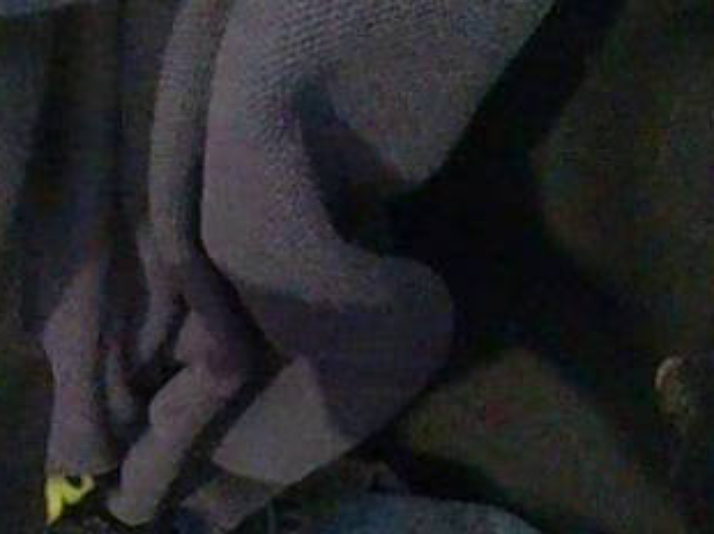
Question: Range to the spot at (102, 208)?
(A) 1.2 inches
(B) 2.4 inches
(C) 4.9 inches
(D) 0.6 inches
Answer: C

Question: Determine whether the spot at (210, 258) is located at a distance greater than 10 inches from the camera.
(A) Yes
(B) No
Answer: B

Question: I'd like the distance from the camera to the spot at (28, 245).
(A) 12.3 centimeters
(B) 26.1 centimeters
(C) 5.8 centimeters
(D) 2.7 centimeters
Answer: A

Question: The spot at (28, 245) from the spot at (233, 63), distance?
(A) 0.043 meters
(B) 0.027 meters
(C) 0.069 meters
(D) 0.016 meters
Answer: A

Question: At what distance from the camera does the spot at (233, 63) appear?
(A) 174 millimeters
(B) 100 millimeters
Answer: B

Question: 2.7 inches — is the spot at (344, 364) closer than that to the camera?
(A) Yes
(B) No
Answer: B

